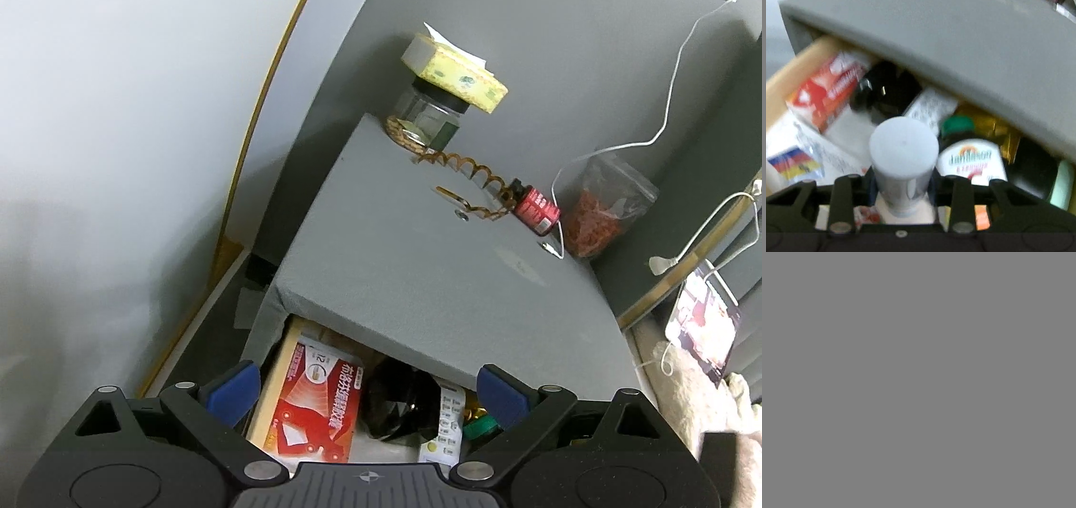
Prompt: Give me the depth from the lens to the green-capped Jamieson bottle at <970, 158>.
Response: 0.192 m

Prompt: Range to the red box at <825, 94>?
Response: 0.252 m

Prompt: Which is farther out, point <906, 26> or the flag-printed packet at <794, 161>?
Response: the flag-printed packet at <794, 161>

